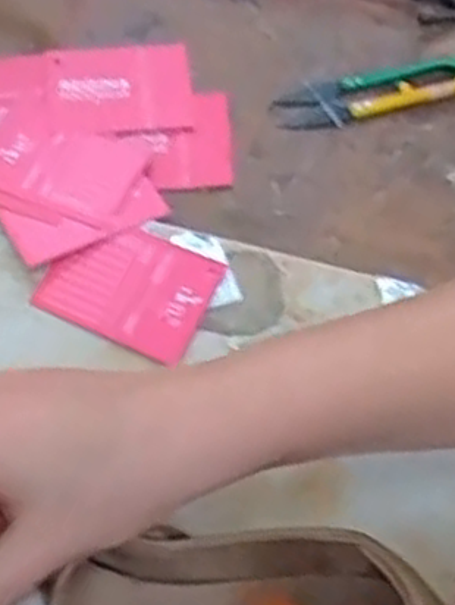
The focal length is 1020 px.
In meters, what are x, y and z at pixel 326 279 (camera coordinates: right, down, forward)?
(0.044, -0.010, 0.462)

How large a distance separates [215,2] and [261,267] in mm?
166

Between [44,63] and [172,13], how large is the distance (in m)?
0.073

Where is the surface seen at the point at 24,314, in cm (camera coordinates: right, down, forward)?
(-9.0, 0.6, 44.5)

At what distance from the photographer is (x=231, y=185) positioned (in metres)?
0.496

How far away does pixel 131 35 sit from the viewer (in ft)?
1.733

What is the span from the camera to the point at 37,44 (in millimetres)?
529

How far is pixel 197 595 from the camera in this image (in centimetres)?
38.6

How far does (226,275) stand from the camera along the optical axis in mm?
458

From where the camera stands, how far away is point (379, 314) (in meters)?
0.334

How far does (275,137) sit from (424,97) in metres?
0.076

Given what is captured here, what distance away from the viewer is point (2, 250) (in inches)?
18.02

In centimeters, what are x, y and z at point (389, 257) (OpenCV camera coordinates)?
(7.4, -2.1, 48.0)

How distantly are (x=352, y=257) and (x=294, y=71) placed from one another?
11.2 centimetres

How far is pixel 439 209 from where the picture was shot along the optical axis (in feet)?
1.606

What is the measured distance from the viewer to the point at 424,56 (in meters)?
0.537
